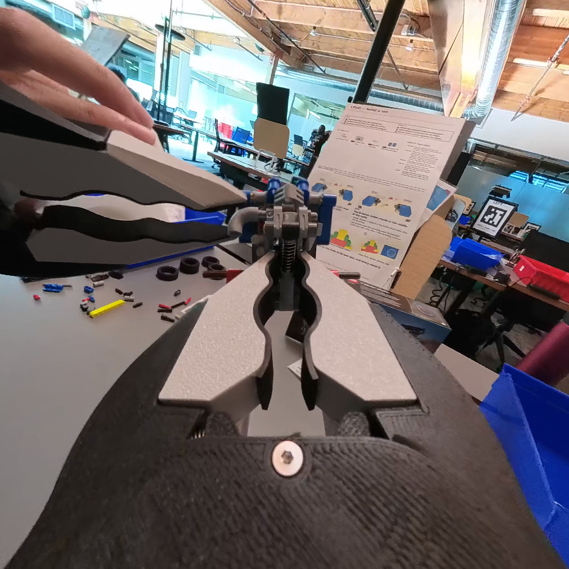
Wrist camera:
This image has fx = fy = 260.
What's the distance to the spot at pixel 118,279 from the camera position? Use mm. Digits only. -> 520
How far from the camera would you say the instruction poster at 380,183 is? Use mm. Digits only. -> 581
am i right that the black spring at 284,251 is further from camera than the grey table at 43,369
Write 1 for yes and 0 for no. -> 0
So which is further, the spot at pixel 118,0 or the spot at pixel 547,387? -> spot at pixel 118,0
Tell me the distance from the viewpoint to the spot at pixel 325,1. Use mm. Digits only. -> 4594
